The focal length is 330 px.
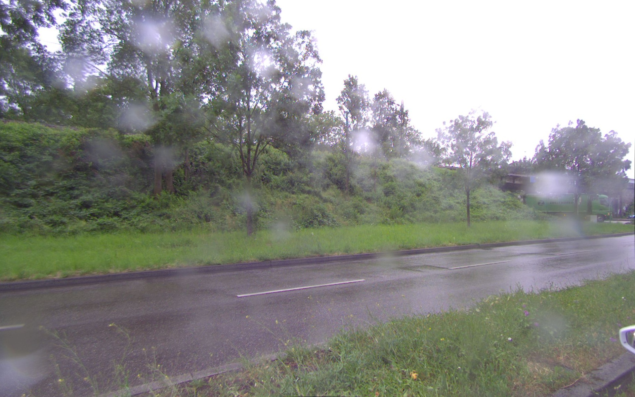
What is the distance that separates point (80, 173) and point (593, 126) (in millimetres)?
36336

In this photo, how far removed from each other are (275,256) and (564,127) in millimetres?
29812

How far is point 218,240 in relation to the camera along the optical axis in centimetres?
1220

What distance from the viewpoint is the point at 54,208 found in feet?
43.4

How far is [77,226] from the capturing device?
12.7 metres

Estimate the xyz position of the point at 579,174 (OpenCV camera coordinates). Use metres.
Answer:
(21.42, -2.07, 26.89)

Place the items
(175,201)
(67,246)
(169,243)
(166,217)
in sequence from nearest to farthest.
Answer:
(67,246) < (169,243) < (166,217) < (175,201)

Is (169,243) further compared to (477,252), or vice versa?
(477,252)

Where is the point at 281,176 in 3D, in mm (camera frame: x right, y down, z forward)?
(-2585, -1610, 22015)

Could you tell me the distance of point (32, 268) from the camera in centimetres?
744

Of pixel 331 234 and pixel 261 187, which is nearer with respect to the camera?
pixel 331 234

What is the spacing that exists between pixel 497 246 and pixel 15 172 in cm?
2277

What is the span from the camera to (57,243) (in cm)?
985

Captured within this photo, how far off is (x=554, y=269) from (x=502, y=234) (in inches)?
356

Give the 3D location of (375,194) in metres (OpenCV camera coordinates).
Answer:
(4.25, -0.48, 25.04)

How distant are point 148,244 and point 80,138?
11691mm

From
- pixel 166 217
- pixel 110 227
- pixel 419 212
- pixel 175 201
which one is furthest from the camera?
pixel 419 212

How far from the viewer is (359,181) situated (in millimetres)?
26773

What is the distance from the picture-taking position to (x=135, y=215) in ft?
47.1

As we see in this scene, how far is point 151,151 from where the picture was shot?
54.8 feet

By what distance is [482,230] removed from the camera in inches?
659

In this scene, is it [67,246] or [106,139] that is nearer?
[67,246]

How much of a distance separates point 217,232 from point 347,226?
6.56 meters
